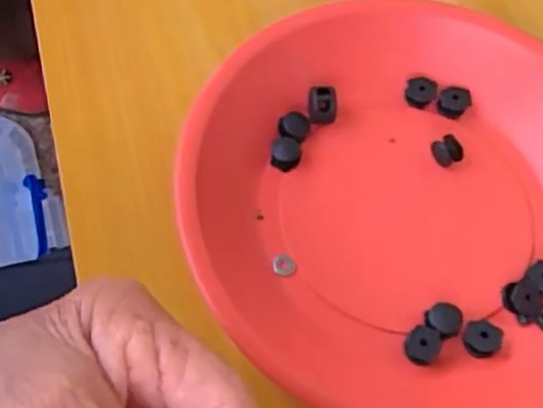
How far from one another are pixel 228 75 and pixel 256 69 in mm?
16

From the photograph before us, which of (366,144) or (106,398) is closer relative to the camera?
(106,398)

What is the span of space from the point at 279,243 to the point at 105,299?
0.13 meters

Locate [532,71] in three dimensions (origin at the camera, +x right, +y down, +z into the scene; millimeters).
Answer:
(114, -59, 343)

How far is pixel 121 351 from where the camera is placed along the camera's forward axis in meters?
0.20

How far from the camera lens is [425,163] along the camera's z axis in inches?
13.73

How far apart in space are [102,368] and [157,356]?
1.5 centimetres

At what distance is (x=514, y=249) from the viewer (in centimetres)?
33.0

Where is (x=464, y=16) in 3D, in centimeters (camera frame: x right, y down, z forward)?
(8.8, -8.7, 35.5)

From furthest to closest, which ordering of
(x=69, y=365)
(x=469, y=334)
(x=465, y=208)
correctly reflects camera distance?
(x=465, y=208), (x=469, y=334), (x=69, y=365)

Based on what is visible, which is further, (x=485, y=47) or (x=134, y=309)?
(x=485, y=47)

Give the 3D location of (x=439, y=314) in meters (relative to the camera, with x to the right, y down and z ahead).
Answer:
(0.066, 0.044, 0.310)

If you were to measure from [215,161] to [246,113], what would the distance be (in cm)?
3.2

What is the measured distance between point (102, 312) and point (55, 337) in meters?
0.01

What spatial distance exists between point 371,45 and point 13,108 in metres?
0.64

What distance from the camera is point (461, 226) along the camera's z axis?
0.34m

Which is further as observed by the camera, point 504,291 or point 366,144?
point 366,144

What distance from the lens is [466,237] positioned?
13.20 inches

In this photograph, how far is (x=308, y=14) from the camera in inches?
13.68

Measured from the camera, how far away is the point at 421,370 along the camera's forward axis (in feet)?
1.00

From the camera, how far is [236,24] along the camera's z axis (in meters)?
0.39

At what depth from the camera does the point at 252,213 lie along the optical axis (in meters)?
0.33

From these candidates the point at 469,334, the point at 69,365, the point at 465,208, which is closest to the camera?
the point at 69,365
